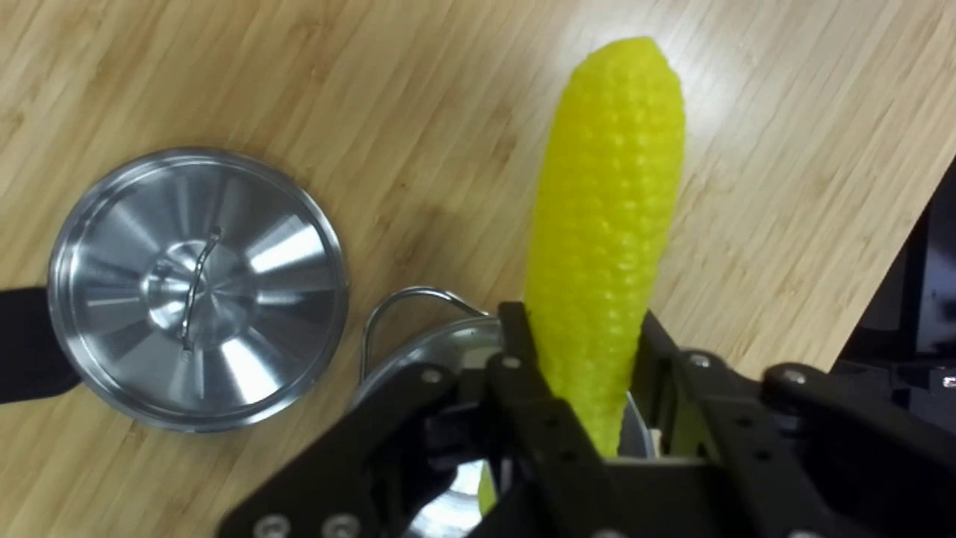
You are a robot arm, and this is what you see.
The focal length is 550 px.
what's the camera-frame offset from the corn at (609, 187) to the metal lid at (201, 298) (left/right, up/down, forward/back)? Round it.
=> Left by 15 cm, down by 3 cm, forward by 11 cm
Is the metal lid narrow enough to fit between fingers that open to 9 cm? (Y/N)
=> N
